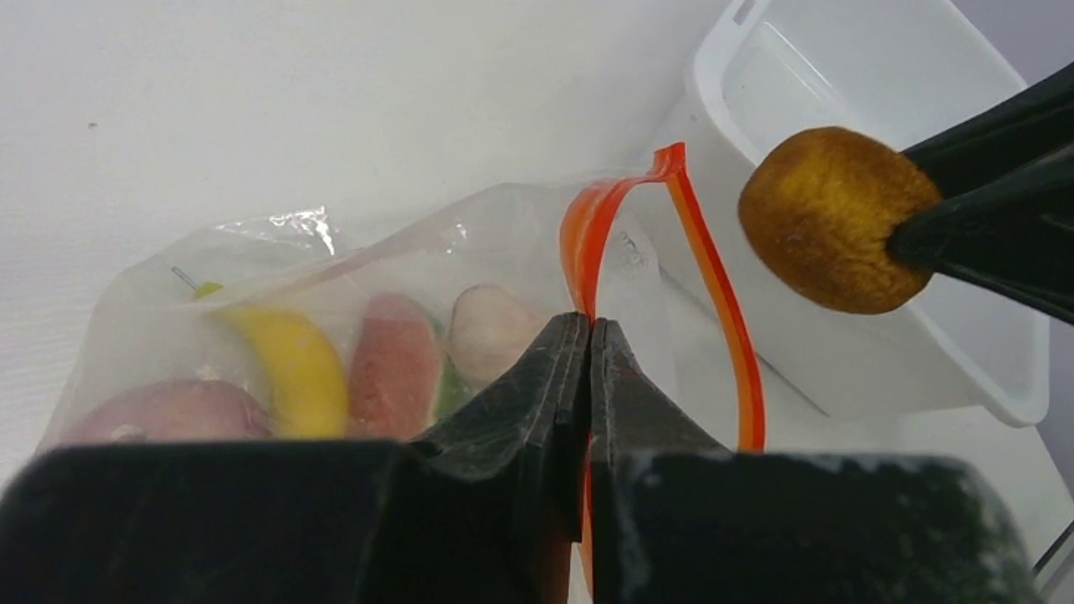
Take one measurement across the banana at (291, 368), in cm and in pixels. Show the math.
Physical size ≈ 2.9 cm
Edge pixels: (267, 380), (333, 348)
Size in pixels = √((333 − 267)² + (380 − 348)²) = 73 px
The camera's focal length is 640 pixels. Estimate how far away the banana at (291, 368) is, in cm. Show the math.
Depth = focal length × physical size / size in pixels = 640 × 2.9 / 73 = 25.4 cm
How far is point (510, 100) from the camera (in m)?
0.457
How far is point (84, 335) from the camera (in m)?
0.272
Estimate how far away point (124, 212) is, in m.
0.301
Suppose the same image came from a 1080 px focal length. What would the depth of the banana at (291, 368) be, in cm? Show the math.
Depth = focal length × physical size / size in pixels = 1080 × 2.9 / 73 = 42.9 cm
